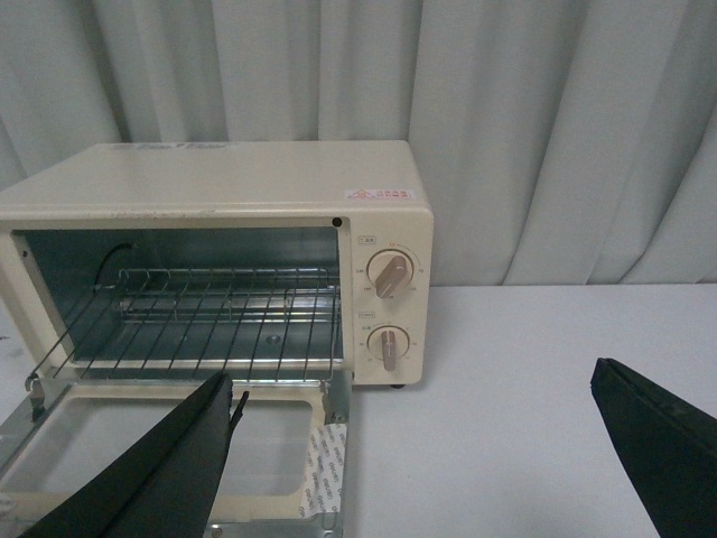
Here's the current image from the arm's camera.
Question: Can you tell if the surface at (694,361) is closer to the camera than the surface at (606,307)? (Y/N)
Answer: Y.

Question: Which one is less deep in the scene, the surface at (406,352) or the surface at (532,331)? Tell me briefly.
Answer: Going with the surface at (406,352).

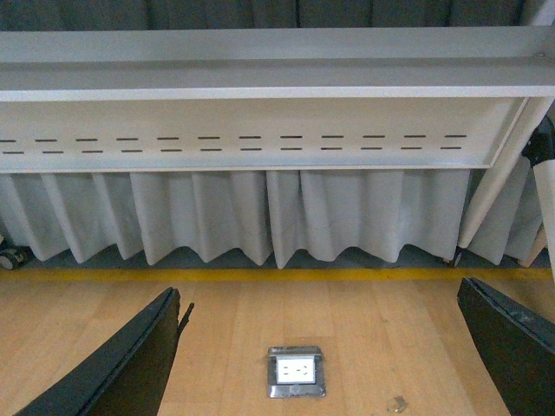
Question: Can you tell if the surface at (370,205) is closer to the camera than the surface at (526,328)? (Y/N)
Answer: N.

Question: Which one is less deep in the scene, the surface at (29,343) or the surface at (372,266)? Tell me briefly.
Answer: Going with the surface at (29,343).

